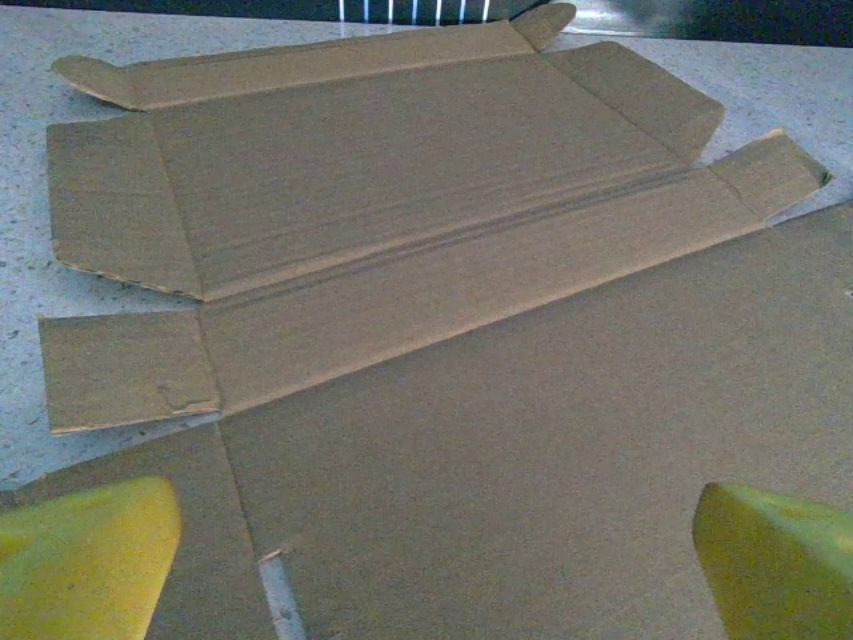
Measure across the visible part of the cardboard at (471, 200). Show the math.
True span ≈ 41.2 cm
Opposite edges: (56, 246), (816, 163)
Apparent span = √((816 - 56)² + (246 - 163)²) = 765 px
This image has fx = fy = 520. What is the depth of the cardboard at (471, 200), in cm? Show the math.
Distance = focal length × true span / apparent span = 520 × 41.2 / 765 = 28.0 cm
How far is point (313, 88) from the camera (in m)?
0.324
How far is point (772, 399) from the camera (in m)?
0.199
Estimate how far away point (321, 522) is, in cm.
15.6
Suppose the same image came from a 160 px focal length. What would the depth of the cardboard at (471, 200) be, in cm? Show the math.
Distance = focal length × true span / apparent span = 160 × 41.2 / 765 = 8.6 cm
